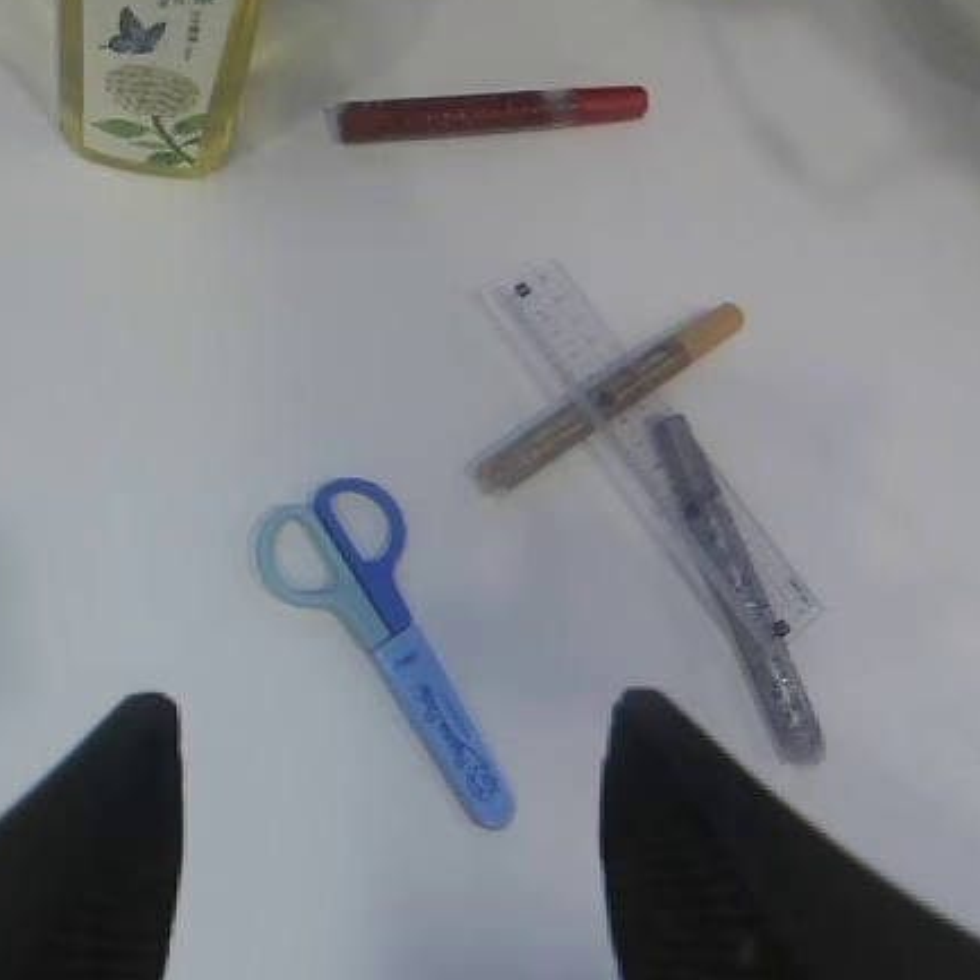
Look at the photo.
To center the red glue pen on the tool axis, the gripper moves 0.039 m right and 0.048 m up.
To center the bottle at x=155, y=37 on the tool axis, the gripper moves 0.068 m left and 0.075 m up.
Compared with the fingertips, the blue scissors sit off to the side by 0.008 m left.
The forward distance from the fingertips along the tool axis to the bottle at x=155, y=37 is 0.252 m.
